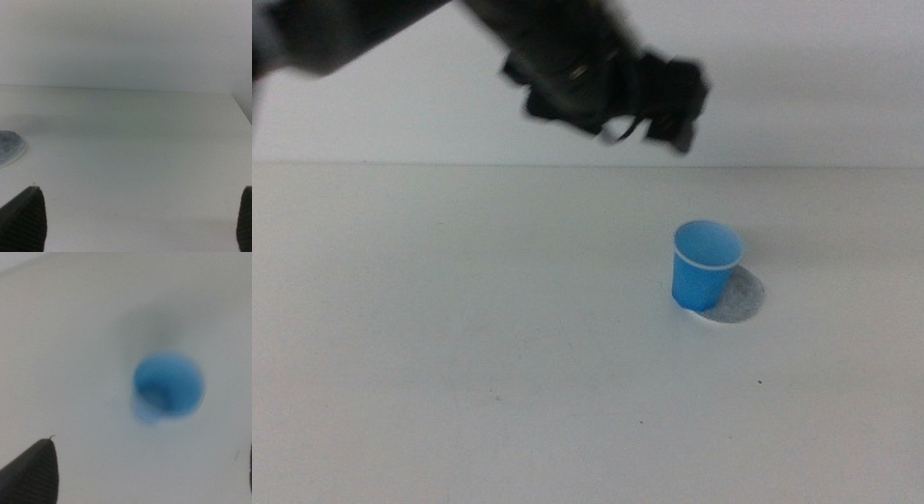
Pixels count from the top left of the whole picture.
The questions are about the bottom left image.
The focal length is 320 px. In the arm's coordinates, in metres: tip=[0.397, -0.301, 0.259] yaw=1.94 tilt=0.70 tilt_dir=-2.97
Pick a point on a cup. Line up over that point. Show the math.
Cup: pixel (168, 386)
Where the gripper would land: (118, 471)
Error right in the image ≈ 0.062 m
Error up in the image ≈ 0.095 m
Image right, in the arm's axes = (cos(yaw), sin(yaw)) = (cos(1.94), sin(1.94)) = (-0.361, 0.933)
Image up, in the arm's axes = (-sin(yaw), cos(yaw)) = (-0.933, -0.361)
Move = error right * image right + error up * image up = 0.062 * (-0.361, 0.933) + 0.095 * (-0.933, -0.361) = (-0.111, 0.024) m
Target = tip + move = (0.397, -0.301) + (-0.111, 0.024) = (0.286, -0.277) m
Length of the move = sqrt((-0.111)^2 + 0.024^2) = 0.114 m
Lined up before moving (within 0.02 m)? 0.114 >= 0.02, so no
